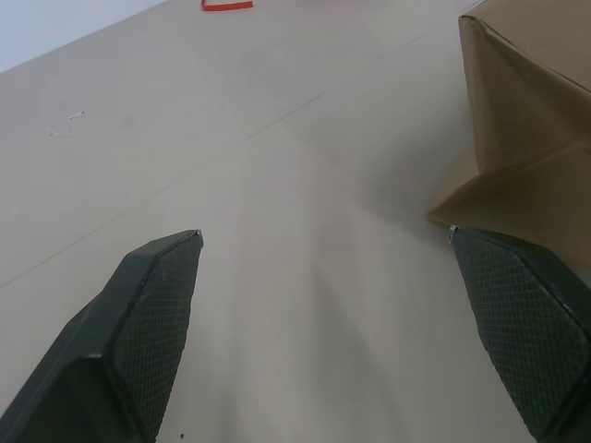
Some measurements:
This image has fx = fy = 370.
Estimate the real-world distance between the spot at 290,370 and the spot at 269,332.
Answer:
Around 20mm
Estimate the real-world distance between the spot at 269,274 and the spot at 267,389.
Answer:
Around 57mm
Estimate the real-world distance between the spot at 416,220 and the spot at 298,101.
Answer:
Around 149mm
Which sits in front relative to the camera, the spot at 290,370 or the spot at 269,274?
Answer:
The spot at 290,370
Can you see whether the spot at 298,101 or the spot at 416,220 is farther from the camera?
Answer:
The spot at 298,101
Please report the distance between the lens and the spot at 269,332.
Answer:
Around 165mm
